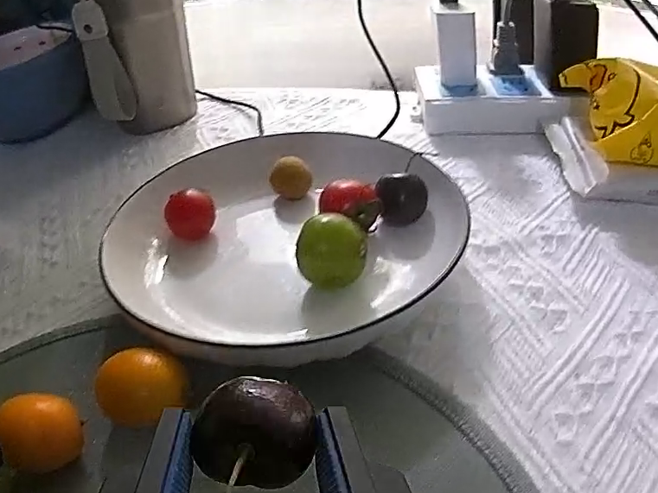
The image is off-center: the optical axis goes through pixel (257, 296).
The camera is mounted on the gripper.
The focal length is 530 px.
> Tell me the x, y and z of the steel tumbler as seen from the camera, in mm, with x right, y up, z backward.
-86, 184, -363
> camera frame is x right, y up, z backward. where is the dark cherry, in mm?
1, -32, -110
